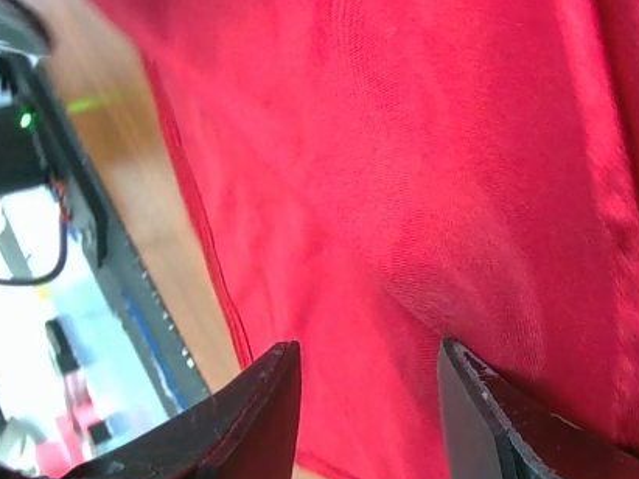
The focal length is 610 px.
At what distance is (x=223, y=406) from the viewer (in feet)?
0.329

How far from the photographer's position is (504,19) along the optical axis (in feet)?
0.341

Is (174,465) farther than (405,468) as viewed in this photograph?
No

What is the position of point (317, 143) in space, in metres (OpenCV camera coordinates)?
(0.000, -0.025, 0.165)

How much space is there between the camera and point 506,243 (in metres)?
0.118

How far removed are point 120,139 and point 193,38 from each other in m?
0.156

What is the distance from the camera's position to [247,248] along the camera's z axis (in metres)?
0.233

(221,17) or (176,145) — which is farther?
(176,145)

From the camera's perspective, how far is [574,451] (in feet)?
0.249

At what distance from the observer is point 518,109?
0.107m

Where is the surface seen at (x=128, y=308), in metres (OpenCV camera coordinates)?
(-0.135, 0.050, 0.447)

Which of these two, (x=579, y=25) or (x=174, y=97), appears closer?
(x=579, y=25)

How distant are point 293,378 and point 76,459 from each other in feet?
3.421

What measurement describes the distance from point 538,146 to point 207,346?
258mm

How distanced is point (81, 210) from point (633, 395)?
412mm

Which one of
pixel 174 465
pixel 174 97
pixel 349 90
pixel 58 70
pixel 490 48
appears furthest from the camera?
pixel 58 70

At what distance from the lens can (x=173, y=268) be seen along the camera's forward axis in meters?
0.340

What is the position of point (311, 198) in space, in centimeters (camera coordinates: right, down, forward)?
(-0.2, -1.1, 17.5)

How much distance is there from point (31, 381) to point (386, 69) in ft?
7.713

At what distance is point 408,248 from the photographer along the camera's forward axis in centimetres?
14.4

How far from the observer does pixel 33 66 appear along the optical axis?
1.536 ft

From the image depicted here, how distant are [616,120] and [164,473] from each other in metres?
0.080

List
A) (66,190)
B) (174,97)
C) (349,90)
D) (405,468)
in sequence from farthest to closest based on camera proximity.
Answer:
(66,190), (174,97), (405,468), (349,90)
